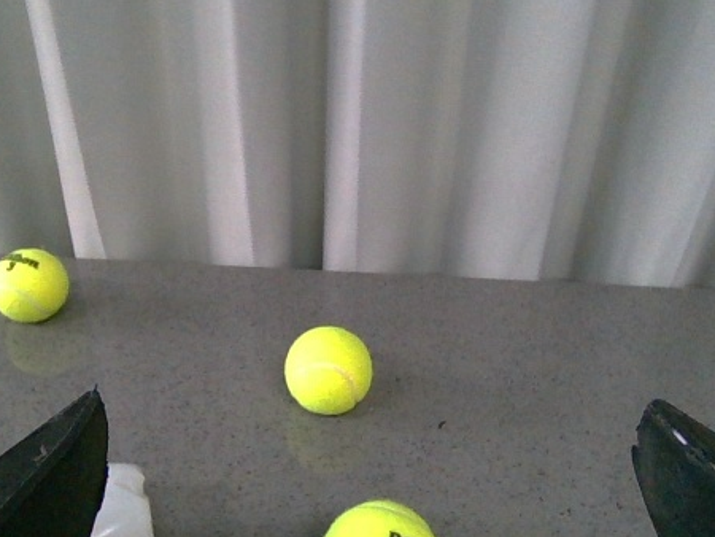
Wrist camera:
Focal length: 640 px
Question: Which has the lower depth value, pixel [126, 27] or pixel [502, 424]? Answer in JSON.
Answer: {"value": "pixel [502, 424]"}

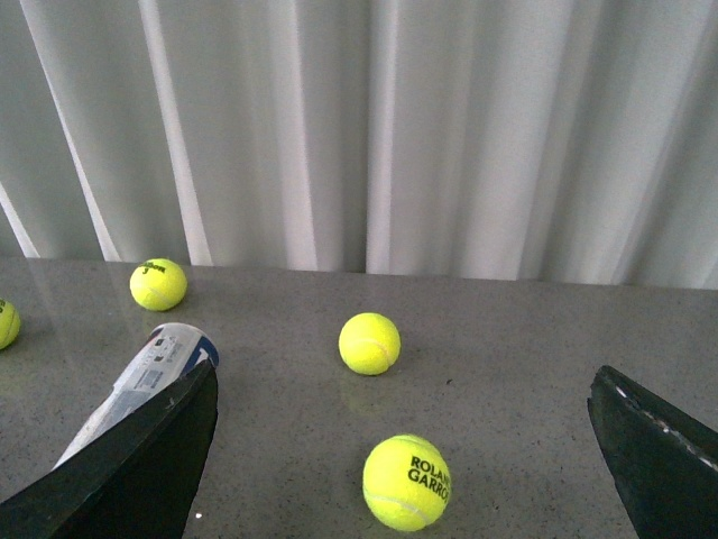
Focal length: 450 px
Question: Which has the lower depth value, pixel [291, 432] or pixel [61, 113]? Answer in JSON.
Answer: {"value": "pixel [291, 432]"}

